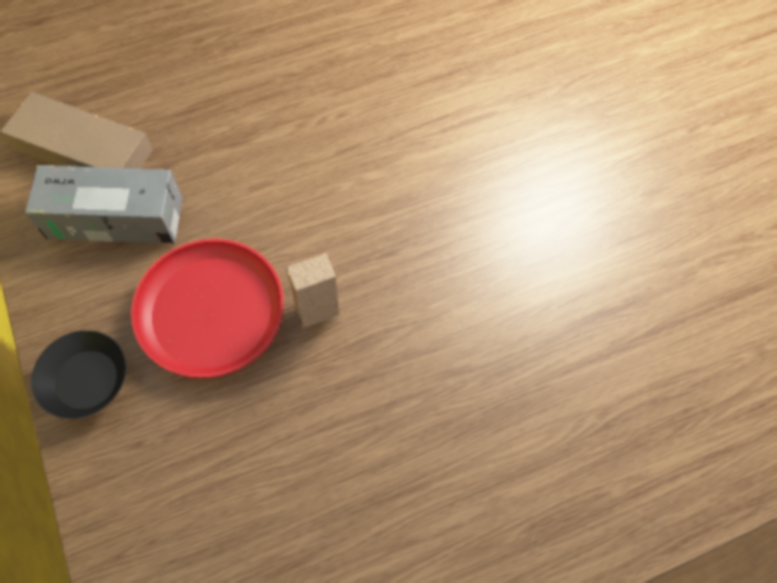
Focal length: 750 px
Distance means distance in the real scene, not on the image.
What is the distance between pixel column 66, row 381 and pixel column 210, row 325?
Around 0.141 meters
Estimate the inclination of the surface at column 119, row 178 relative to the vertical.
Around 90 deg
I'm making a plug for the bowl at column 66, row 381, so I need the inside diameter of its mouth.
Around 0.084 meters
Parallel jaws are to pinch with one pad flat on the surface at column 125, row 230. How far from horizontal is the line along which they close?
Around 0 deg
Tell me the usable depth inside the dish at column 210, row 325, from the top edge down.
Around 0.016 meters
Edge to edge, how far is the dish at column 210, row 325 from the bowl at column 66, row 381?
Around 0.016 meters
